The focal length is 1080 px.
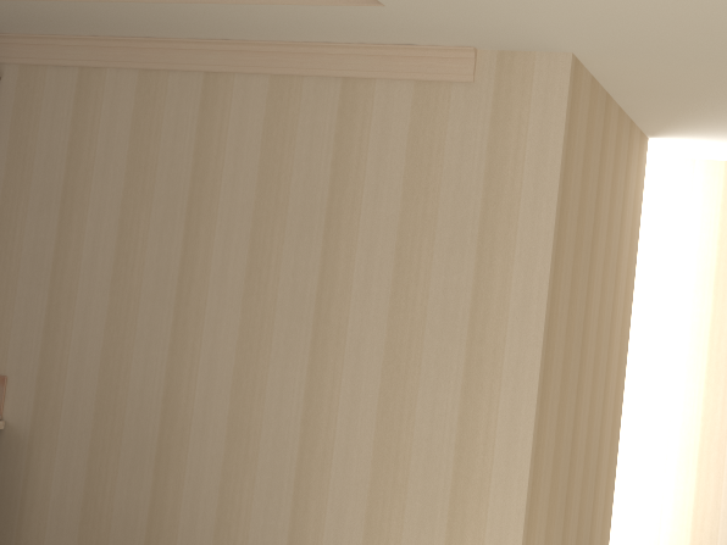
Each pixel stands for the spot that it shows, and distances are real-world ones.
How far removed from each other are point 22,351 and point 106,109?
3.59 feet

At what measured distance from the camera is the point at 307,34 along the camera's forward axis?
4.10 m

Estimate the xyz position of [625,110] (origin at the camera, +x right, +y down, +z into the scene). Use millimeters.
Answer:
(1198, -742, 4862)

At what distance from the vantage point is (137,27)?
4.35 meters

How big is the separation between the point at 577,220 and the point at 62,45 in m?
2.34

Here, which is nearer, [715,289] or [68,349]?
[68,349]

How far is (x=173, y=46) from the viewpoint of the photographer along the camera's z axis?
177 inches

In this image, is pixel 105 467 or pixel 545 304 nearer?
pixel 545 304

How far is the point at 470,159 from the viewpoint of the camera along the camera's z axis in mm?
3989

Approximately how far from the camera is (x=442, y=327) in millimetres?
4000

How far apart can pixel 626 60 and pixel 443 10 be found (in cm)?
80

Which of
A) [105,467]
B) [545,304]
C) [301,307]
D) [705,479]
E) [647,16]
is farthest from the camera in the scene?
[705,479]

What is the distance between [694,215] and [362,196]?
2.72 meters

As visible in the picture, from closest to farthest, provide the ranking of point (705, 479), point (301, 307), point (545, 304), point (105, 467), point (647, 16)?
1. point (647, 16)
2. point (545, 304)
3. point (301, 307)
4. point (105, 467)
5. point (705, 479)

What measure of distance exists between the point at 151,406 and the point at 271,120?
1.25 meters

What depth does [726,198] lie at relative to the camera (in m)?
6.02

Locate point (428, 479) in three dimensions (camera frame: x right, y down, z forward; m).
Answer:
(0.24, 0.75, 3.99)

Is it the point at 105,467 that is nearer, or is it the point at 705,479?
the point at 105,467

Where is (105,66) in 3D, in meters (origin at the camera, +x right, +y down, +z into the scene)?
(-1.10, -0.88, 4.64)

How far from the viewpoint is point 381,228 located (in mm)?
4113

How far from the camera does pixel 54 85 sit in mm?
4756

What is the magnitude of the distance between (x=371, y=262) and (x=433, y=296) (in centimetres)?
28

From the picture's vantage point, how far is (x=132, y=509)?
4480 millimetres
